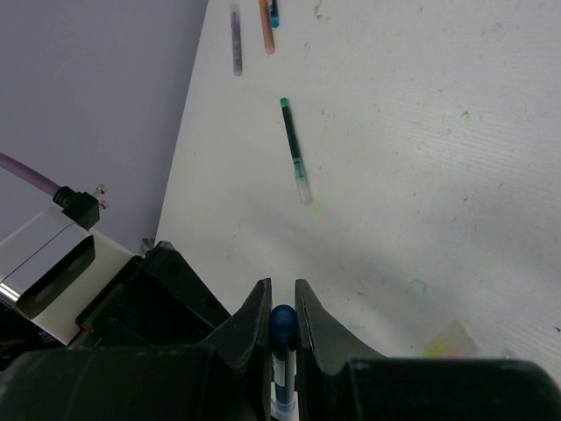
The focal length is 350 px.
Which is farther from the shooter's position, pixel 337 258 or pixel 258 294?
pixel 337 258

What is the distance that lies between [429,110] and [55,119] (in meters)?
0.583

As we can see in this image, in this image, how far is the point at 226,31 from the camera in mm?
555

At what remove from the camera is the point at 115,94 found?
61.1 centimetres

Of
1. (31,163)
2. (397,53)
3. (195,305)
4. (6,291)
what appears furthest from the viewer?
(31,163)

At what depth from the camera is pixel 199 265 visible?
58.0 cm

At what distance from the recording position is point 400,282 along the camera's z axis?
314 millimetres

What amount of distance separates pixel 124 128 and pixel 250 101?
11.51 inches

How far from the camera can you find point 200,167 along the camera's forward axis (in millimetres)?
596

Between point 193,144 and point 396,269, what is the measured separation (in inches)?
17.33

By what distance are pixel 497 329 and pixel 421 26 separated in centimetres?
26.5

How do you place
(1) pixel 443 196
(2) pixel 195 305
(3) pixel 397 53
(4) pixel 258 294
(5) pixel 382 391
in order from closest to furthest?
(5) pixel 382 391
(4) pixel 258 294
(2) pixel 195 305
(1) pixel 443 196
(3) pixel 397 53

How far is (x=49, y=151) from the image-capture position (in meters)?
0.581

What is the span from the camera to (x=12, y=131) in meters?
0.541

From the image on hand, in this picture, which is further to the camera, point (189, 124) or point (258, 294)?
point (189, 124)

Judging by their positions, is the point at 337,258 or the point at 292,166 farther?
the point at 292,166

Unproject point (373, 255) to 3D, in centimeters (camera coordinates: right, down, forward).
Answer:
(8.4, 3.8, 33.5)

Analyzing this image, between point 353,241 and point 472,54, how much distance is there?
0.193 meters

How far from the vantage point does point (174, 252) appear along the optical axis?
209 mm

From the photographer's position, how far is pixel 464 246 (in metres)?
0.274

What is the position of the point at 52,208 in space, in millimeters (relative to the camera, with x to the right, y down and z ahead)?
(-111, -4, 161)

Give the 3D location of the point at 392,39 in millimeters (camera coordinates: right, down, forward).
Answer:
(102, -171, 331)

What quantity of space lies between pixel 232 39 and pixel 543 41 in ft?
1.395
